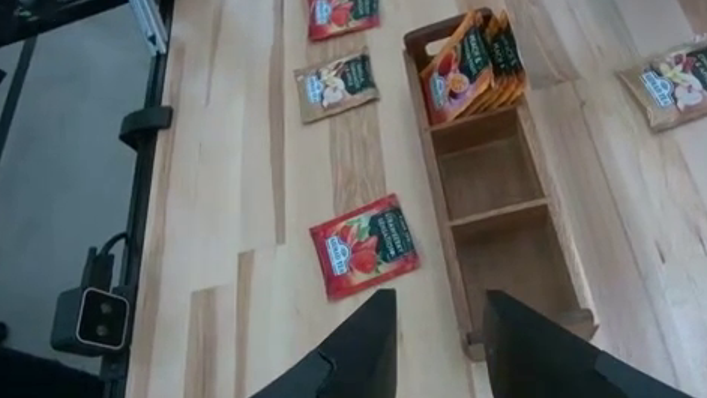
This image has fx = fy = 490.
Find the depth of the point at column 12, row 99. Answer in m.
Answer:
2.25
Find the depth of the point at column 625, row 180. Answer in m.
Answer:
0.33
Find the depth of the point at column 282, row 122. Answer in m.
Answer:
0.47
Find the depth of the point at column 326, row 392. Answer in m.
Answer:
0.06
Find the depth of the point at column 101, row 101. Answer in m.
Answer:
2.04
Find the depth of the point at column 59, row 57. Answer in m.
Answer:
2.29
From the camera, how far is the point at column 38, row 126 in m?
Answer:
2.10
